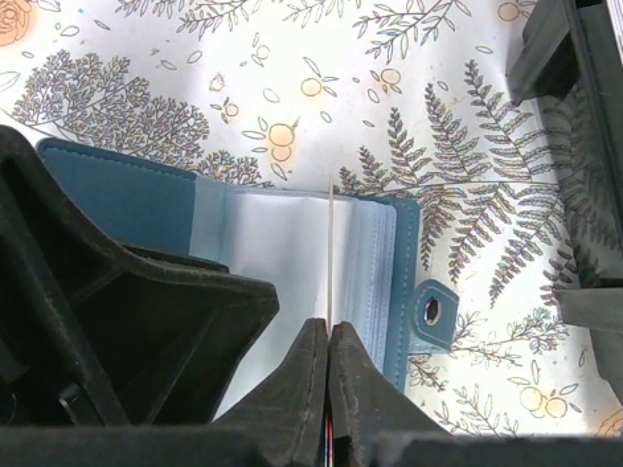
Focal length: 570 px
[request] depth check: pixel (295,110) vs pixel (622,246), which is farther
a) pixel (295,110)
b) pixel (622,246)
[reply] a
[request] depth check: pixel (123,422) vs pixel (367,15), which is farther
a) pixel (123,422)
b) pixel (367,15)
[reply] b
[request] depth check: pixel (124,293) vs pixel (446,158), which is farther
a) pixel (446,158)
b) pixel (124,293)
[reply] a
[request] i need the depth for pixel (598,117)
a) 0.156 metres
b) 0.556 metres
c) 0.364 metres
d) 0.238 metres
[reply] a
